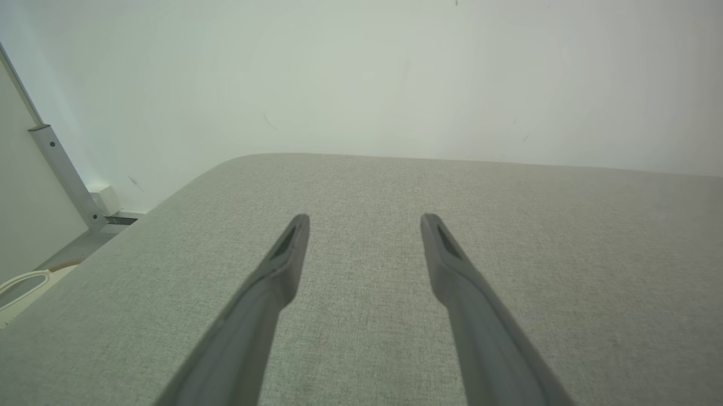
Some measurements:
I'd like to know the distance between the surface at (306, 380) and the surface at (496, 336).
A. 9.9 centimeters B. 15.8 centimeters
Answer: B.
What's the spatial distance between the surface at (353, 257) and the surface at (445, 349)?
A. 37.0 centimeters B. 24.7 centimeters C. 10.9 centimeters D. 16.4 centimeters
Answer: C.
Depth check: which is nearer the camera, the surface at (252, 61) or the surface at (134, 335)?
A. the surface at (134, 335) B. the surface at (252, 61)
Answer: A.
Out of the surface at (306, 380) and the surface at (353, 257), which is closer in?
A. the surface at (353, 257) B. the surface at (306, 380)
Answer: B.
How far is it from the surface at (610, 209) over to the surface at (252, 61)?
A. 68.4 centimeters B. 37.4 centimeters
Answer: A.
Depth-wise, the surface at (610, 209) or the surface at (496, 336): which comes first?
A. the surface at (610, 209) B. the surface at (496, 336)
Answer: B.
What's the depth of the surface at (445, 349) in this frame?
A. 19.0 centimeters B. 9.2 centimeters C. 39.3 centimeters
Answer: A.
